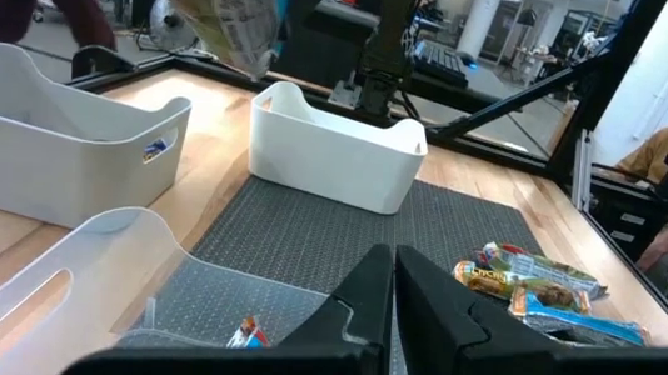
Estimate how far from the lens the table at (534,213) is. 60.6 cm.
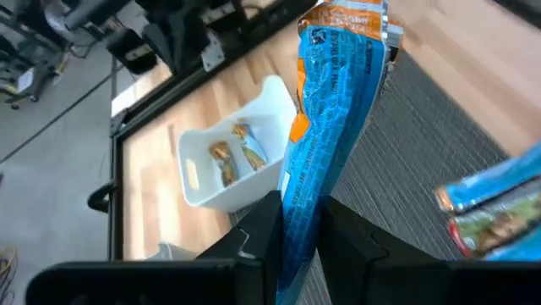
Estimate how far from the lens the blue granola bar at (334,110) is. 7.8 cm.
